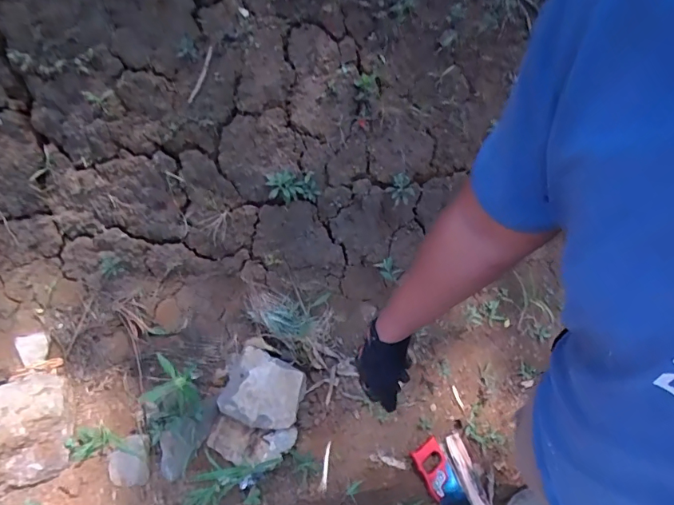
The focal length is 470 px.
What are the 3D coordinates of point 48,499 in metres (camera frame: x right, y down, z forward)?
(-0.718, 0.612, 1.165)

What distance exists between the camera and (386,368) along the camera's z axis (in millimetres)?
722

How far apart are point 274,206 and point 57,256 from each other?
64.7 centimetres

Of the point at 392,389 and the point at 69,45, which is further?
the point at 69,45

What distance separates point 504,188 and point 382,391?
0.424m

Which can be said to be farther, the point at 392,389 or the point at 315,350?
the point at 315,350

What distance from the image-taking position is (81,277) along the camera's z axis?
53.31 inches

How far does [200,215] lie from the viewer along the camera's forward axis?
1296 millimetres

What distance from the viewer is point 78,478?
1202mm

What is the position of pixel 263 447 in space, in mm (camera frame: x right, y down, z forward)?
(-187, 499, 1197)

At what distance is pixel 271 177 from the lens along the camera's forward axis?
127.0 centimetres

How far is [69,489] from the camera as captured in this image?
1.184 meters

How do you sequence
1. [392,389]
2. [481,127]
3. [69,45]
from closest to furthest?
[392,389]
[69,45]
[481,127]

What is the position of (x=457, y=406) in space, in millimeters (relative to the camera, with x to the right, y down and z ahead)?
(351, 446, 1360)

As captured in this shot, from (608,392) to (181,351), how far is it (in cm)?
122.6

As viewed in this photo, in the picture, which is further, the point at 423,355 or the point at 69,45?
the point at 423,355

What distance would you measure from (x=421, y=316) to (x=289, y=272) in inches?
32.56

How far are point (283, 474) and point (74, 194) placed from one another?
927 mm

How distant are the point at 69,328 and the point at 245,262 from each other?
0.548m

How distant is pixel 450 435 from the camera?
4.233 feet

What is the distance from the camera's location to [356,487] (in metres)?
1.155

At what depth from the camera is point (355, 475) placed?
47.63 inches

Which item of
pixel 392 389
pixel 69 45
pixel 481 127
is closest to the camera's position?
pixel 392 389
